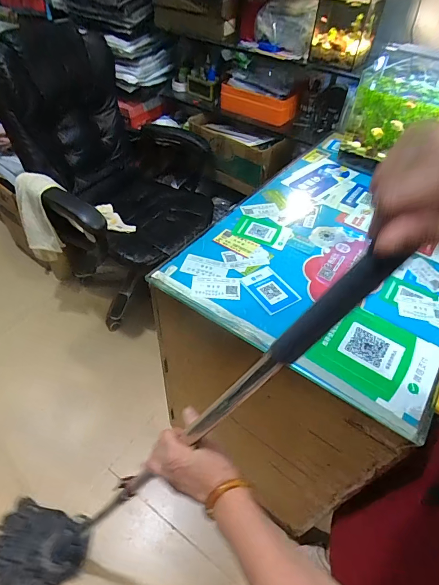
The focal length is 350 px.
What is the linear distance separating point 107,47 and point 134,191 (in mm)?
558

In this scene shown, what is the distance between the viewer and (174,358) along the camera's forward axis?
0.82 m

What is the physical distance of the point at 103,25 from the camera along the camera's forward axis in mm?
1445

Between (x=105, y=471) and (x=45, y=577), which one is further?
(x=105, y=471)

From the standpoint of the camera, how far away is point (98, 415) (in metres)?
1.36

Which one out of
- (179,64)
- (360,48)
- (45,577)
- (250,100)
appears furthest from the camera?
(179,64)

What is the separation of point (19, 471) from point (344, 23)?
1.77 metres

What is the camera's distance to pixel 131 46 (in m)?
1.48

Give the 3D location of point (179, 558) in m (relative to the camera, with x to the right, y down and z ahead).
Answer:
(-0.121, 0.810, 1.064)

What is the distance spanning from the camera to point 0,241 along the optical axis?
201.0 cm

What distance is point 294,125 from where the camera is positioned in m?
1.39

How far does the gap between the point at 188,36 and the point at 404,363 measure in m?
1.44

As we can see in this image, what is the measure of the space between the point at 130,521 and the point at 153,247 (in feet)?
3.00

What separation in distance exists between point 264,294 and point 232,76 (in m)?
1.15

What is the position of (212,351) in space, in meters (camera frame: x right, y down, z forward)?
(-0.016, 0.137, 0.806)

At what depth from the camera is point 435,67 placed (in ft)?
3.40

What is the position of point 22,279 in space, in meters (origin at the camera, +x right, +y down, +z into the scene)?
(-1.073, -0.072, 1.909)

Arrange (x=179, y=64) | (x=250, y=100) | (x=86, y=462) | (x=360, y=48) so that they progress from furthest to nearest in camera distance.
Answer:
(x=179, y=64) → (x=250, y=100) → (x=86, y=462) → (x=360, y=48)

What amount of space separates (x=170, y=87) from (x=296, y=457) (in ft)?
5.21

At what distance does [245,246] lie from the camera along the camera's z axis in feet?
2.45

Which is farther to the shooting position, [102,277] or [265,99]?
[102,277]

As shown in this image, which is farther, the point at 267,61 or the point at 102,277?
the point at 102,277

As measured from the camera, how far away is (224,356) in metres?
0.81
